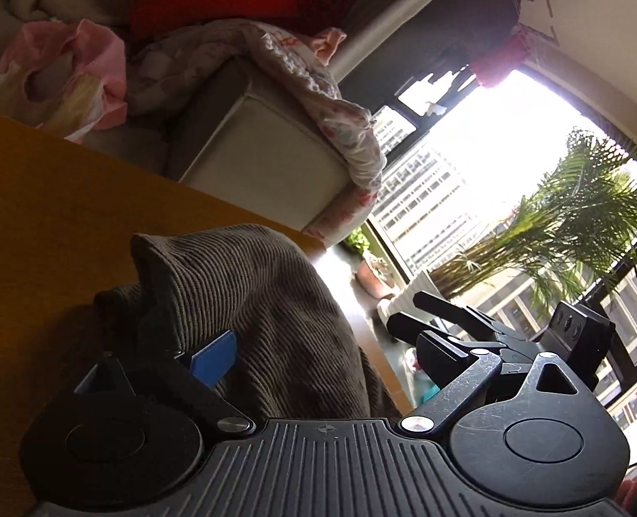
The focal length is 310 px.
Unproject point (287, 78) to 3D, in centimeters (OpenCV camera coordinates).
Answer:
(-4.3, -24.1, 36.8)

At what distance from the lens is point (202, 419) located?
0.065 m

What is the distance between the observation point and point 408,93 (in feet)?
8.990

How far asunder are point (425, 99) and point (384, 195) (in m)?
1.037

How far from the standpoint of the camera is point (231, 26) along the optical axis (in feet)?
1.438

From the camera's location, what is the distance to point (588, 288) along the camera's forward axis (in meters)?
1.423

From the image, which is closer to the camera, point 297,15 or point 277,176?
point 277,176

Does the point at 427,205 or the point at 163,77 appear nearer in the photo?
the point at 163,77

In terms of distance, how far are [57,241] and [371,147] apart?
1.261ft

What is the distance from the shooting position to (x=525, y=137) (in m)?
1.983

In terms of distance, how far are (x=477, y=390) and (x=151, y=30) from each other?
2.507ft

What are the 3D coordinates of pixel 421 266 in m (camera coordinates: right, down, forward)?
(0.829, 0.067, 2.437)

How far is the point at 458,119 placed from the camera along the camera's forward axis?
2.389 metres

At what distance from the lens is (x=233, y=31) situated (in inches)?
16.52

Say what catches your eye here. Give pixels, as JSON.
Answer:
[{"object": "window", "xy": [470, 159]}]

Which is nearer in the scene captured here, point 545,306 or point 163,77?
point 163,77

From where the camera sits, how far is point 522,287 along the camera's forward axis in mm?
1817

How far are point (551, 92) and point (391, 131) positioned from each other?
1.616 metres
